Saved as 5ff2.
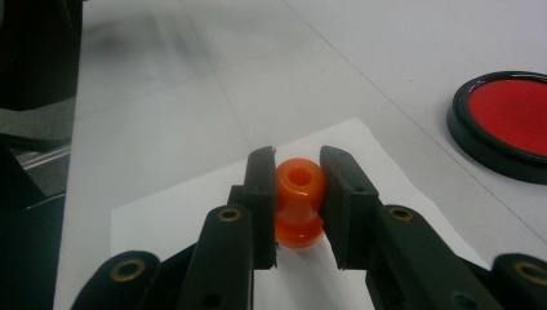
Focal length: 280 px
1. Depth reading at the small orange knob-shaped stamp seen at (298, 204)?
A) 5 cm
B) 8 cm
B
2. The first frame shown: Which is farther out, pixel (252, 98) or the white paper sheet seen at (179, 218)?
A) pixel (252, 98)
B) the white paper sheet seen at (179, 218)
A
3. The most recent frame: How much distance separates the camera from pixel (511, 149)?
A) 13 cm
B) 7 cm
A
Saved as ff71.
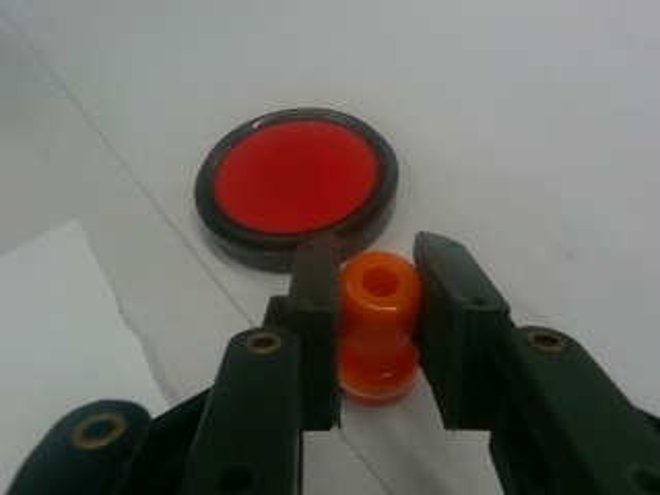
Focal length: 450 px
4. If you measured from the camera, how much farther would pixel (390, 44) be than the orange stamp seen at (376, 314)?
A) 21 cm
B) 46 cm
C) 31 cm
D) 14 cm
D
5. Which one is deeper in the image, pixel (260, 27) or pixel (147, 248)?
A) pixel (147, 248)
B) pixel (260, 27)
B
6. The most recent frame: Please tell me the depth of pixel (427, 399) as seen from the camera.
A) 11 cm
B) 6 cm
A
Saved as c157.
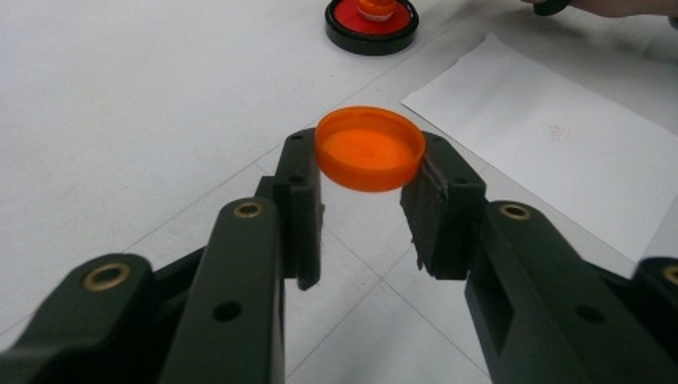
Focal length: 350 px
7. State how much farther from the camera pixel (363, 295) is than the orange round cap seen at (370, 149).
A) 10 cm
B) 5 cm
B
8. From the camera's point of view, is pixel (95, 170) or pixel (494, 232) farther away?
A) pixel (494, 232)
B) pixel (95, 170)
B
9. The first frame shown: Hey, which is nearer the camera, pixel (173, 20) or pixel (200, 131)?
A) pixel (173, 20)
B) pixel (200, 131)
B
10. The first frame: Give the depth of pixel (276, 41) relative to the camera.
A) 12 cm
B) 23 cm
B
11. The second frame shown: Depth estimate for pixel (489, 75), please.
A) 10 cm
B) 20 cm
B
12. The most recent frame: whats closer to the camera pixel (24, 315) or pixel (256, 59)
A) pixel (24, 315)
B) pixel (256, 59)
A
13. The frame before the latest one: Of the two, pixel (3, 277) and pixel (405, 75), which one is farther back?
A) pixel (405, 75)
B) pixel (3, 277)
A
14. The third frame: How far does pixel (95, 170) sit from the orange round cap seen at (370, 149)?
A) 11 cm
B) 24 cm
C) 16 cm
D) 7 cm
C
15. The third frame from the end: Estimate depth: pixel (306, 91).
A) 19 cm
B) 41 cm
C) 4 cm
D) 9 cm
A
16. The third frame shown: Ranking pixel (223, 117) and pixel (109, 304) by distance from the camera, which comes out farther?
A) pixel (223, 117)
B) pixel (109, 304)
A
